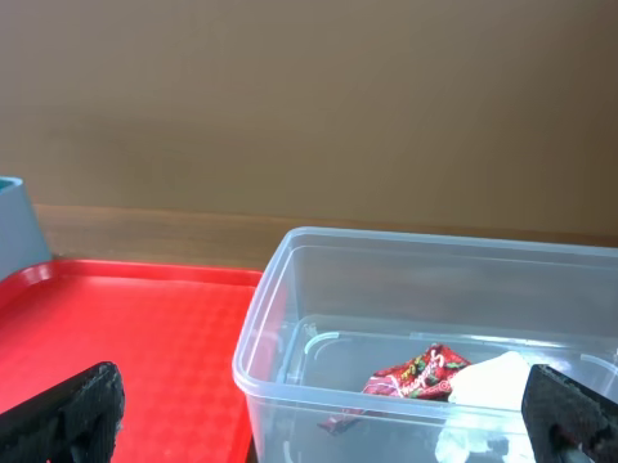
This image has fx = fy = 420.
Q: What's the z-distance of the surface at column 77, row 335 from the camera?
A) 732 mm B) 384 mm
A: B
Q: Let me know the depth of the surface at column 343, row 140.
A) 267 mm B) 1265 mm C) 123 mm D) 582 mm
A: D
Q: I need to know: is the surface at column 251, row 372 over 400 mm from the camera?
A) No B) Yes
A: A
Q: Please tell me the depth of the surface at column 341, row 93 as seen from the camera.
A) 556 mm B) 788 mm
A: A
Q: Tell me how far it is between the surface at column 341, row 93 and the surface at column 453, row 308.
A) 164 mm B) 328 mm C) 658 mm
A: B
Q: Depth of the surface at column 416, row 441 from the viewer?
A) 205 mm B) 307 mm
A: A
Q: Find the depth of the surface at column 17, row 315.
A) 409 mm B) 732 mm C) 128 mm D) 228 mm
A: A
